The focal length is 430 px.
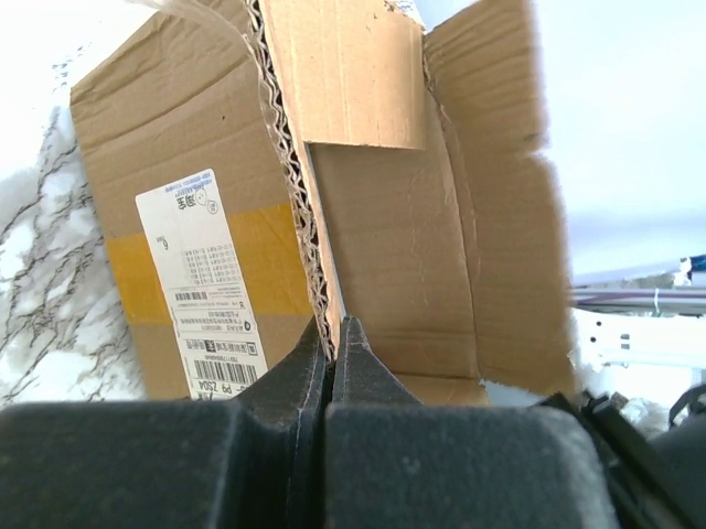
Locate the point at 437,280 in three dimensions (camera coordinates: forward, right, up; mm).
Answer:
(324, 61, -8)

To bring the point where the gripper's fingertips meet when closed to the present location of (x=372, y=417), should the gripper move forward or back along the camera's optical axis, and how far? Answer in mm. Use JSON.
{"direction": "back", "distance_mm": 116}

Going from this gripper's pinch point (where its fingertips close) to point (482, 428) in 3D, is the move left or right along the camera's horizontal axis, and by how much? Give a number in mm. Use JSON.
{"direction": "right", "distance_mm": 16}

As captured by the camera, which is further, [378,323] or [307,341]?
[378,323]

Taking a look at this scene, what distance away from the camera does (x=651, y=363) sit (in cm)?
43.9

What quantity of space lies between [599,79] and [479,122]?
0.416 metres

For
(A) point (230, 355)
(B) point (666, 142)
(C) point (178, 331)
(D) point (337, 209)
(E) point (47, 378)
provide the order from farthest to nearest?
(B) point (666, 142) → (D) point (337, 209) → (E) point (47, 378) → (C) point (178, 331) → (A) point (230, 355)

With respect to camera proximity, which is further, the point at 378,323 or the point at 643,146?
the point at 643,146

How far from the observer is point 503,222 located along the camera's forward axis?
0.284m

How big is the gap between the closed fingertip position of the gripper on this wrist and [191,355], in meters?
0.125

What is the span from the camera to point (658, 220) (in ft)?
2.293

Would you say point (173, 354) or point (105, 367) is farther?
point (105, 367)

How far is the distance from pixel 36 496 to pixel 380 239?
31.4 cm

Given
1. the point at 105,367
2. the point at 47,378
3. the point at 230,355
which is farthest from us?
the point at 105,367

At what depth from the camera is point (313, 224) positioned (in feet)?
0.355

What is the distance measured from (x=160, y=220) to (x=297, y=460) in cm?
19.6

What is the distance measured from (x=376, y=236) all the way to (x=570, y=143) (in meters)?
0.474

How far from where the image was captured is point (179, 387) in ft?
0.847

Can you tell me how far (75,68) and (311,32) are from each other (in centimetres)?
19.0

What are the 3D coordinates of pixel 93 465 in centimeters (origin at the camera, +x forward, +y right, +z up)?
(3.1, -1.9, -1.4)

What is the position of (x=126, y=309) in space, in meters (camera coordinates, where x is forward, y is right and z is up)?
(0.276, -0.148, -0.025)

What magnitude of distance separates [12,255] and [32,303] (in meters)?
0.031

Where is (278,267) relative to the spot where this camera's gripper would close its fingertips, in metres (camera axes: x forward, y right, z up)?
(0.018, -0.024, 0.020)

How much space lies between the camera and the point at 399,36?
0.246m

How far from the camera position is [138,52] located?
200mm

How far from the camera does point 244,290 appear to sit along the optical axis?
18.8 centimetres

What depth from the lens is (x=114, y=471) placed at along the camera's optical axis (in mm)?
31
